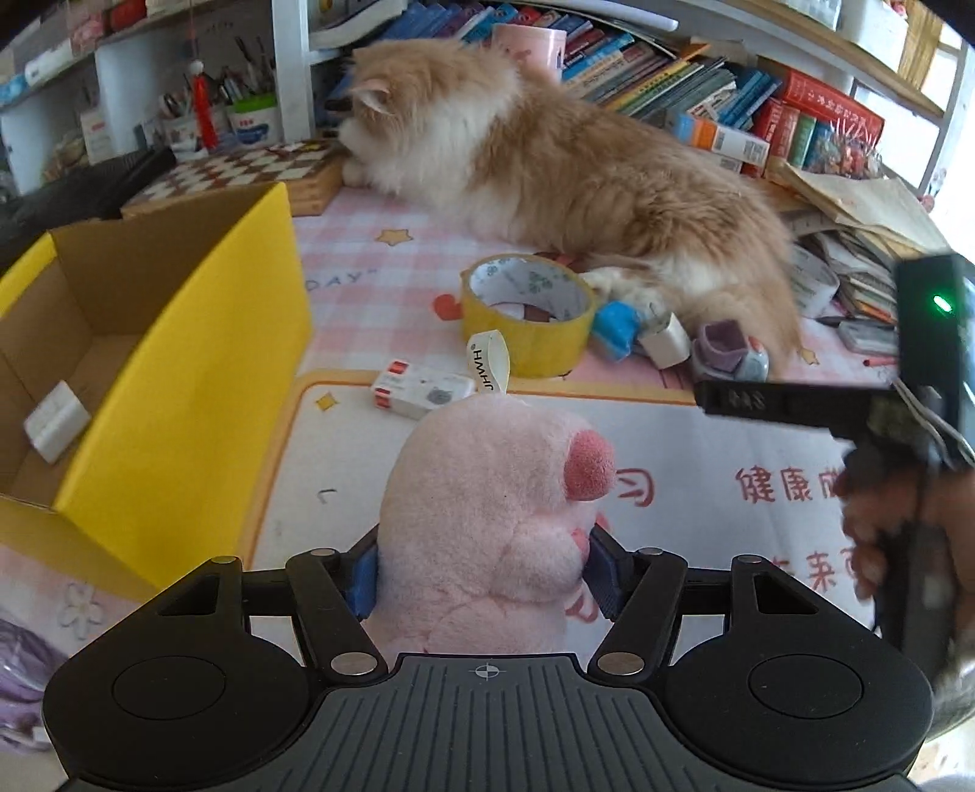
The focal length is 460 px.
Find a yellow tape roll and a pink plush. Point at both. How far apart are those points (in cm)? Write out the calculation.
Yellow tape roll: at (543, 348), depth: about 27.0 cm
Pink plush: at (495, 482), depth: about 10.9 cm
Difference across the image: about 6.6 cm
Depth difference = 27.0 - 10.9 = 16.1 cm
Total distance = sqrt(difference across the image^2 + depth difference^2) = sqrt(6.6^2 + 16.1^2) = 17.4 cm
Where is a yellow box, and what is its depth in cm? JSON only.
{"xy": [174, 320], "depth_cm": 13.9}
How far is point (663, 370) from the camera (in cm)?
30.2
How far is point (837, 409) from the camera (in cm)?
14.9
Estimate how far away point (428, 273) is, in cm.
35.4
